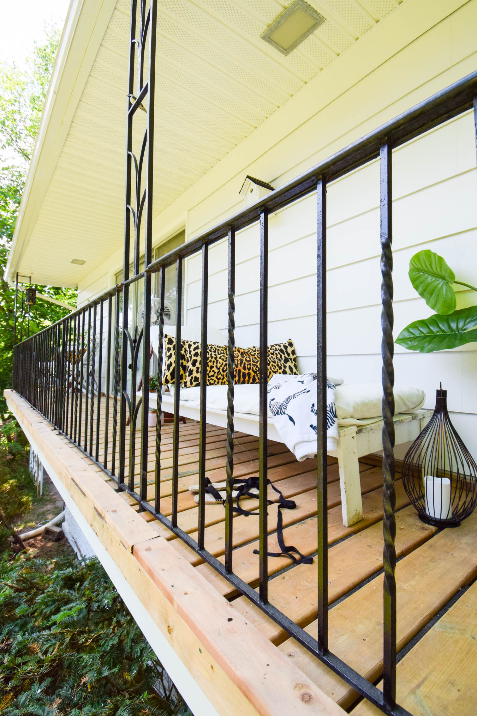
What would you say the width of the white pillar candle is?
Approximately 8 cm

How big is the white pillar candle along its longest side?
Approximately 16 cm

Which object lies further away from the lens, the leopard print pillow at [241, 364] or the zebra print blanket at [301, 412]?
The leopard print pillow

